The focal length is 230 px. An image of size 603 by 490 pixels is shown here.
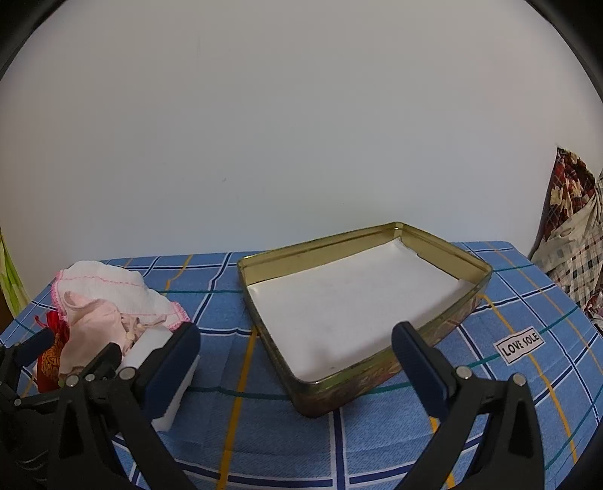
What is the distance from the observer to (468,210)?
0.368 metres

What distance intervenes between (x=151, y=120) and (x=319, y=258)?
14.80 inches

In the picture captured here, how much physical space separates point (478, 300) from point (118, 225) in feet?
2.095

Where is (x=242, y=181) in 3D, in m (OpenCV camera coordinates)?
(-0.087, -0.122, 0.354)

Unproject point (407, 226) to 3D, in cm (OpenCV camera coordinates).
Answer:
(18.7, -5.1, 35.3)

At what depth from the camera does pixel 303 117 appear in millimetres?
308

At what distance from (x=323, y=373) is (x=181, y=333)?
0.136 metres

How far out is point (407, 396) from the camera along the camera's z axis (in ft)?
0.490

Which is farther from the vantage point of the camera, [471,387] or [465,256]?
[465,256]

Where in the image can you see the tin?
(362, 302)

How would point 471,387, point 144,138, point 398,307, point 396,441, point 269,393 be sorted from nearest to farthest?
point 471,387, point 396,441, point 269,393, point 398,307, point 144,138

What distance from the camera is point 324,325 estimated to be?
0.232m

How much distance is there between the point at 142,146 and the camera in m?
0.315

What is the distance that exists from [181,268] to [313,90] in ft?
1.192

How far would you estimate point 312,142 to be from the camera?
1.068 feet

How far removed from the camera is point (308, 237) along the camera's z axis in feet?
1.305

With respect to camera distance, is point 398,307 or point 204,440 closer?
point 204,440

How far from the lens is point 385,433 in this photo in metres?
0.124
